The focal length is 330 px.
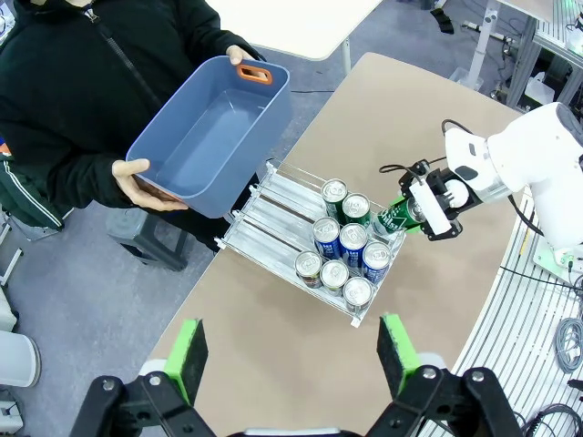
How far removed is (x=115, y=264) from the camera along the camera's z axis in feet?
6.063

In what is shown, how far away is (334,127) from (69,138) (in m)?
0.648

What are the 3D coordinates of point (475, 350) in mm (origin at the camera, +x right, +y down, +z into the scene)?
(464, 329, 697)

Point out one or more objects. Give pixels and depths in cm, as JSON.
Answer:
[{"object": "dispenser", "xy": [273, 205], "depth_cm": 79.2}]

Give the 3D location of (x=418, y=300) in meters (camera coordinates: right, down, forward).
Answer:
(0.269, 0.172, 0.653)

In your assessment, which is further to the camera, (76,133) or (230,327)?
(230,327)

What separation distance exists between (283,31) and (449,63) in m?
1.583

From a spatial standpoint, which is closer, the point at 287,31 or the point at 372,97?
the point at 372,97

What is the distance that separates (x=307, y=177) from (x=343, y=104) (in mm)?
254

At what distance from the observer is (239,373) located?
661 mm

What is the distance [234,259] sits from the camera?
2.506 ft

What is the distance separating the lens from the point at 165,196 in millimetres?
545

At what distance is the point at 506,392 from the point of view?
0.631m

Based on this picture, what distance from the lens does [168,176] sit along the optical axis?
0.588 m

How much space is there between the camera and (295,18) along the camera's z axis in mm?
1100

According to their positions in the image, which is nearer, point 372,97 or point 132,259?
point 372,97

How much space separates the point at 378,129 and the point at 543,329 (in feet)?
2.353

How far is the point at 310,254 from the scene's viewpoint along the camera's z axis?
606 mm
